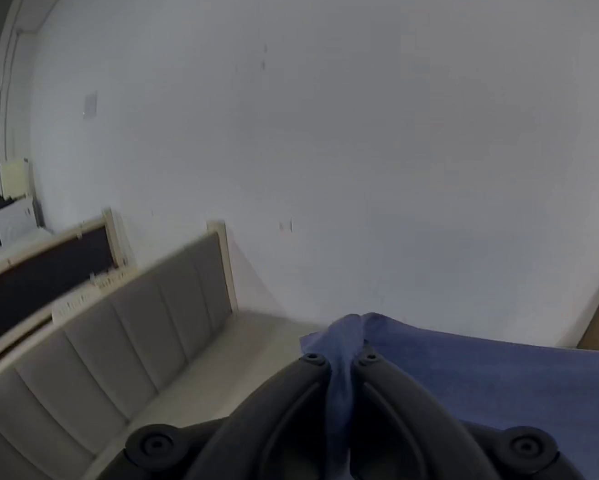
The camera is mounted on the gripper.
- Out of the spot at pixel (220, 94) and the spot at pixel (344, 33), which one is the farther away?
- The spot at pixel (220, 94).
- What's the depth to the spot at pixel (365, 210)? No need to be exact.
- 76 cm.
- What's the camera's distance to the spot at pixel (448, 249)? No need to be exact.
- 70 cm.
